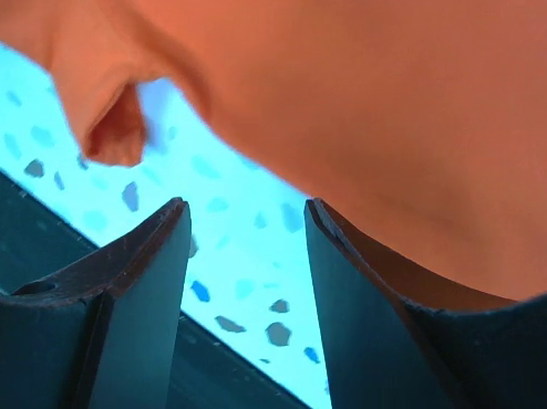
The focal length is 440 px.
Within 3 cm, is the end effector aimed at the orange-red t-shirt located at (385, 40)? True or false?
false
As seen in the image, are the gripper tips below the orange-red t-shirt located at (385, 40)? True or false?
true
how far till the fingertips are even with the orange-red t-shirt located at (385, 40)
47 mm
